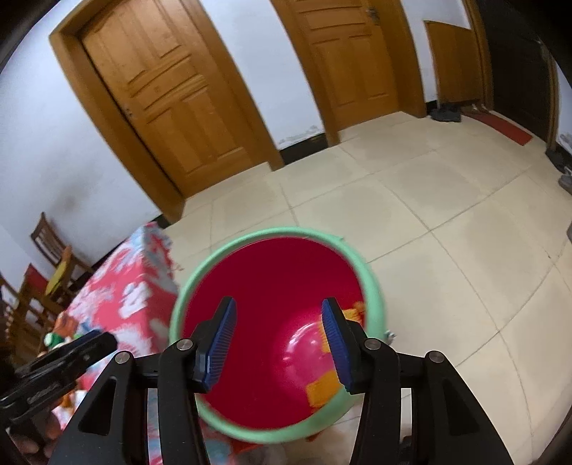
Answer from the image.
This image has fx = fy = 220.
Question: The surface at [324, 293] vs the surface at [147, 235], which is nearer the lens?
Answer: surface at [324, 293]

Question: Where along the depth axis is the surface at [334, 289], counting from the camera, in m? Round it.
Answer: 0.34

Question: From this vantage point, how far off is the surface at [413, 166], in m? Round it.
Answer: 1.03

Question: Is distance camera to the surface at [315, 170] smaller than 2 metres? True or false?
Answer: true

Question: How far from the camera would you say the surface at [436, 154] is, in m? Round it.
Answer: 1.02

